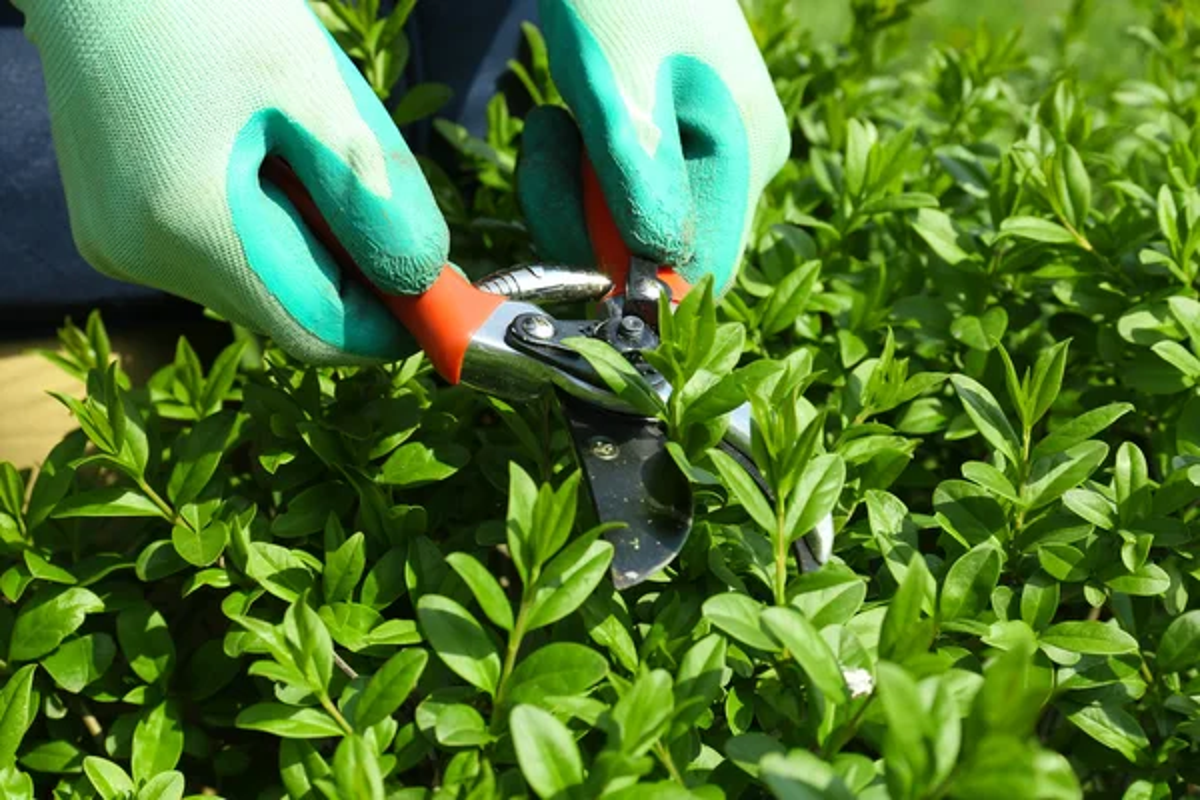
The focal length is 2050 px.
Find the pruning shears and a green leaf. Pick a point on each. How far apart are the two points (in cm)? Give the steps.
Pruning shears: pixel (545, 365), depth ≈ 56.6 cm
Green leaf: pixel (107, 505), depth ≈ 58.0 cm
Offset across the image ≈ 13.0 cm
Depth offset = 58.0 − 56.6 = 1.4 cm
Total distance = √(offset across the image² + depth offset²) = √(13.0² + 1.4²) = 13.1 cm
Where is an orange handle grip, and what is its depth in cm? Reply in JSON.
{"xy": [417, 311], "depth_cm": 58.3}
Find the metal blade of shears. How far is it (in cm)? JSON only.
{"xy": [633, 489], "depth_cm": 55.5}
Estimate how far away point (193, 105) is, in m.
0.568
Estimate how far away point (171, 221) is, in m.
0.570
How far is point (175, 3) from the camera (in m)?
0.576
